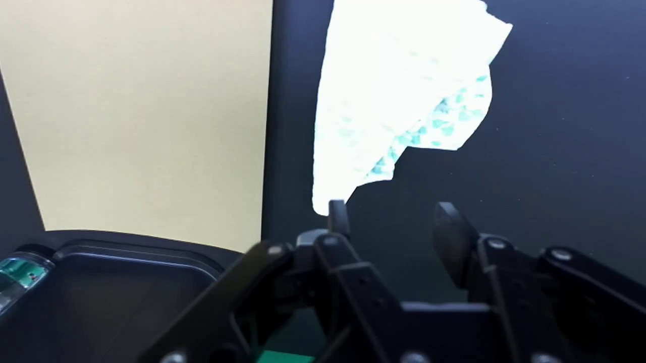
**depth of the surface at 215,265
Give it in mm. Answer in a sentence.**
That's 539 millimeters.

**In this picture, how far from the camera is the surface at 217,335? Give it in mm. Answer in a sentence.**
The depth is 83 millimeters.

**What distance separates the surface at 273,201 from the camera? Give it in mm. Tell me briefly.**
Somewhere near 485 millimeters.

